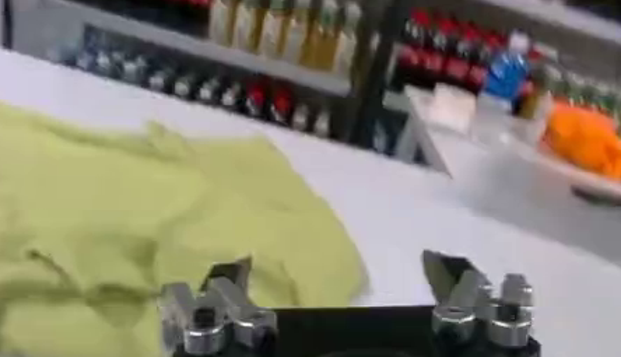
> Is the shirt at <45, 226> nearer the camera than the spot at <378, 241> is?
Yes
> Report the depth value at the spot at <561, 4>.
From the viewpoint of this photo, the spot at <561, 4> is 1.274 m away.
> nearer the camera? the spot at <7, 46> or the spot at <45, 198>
In this photo, of the spot at <7, 46> and the spot at <45, 198>, the one closer to the camera is the spot at <45, 198>.
